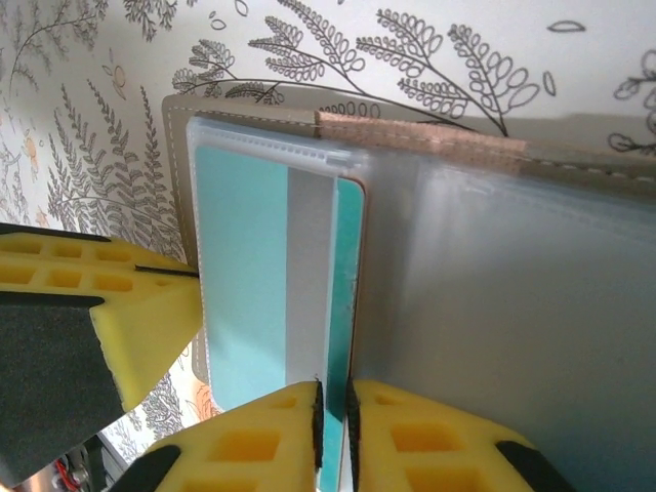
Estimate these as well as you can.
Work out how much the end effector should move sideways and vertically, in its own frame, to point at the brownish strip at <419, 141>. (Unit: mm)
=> Right by 16 millimeters and up by 57 millimeters.
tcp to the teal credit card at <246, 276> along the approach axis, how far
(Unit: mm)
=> 23 millimeters.
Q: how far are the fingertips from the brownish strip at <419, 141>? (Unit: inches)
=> 2.4 inches.
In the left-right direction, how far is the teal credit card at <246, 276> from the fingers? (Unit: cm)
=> Left by 2.3 centimeters.
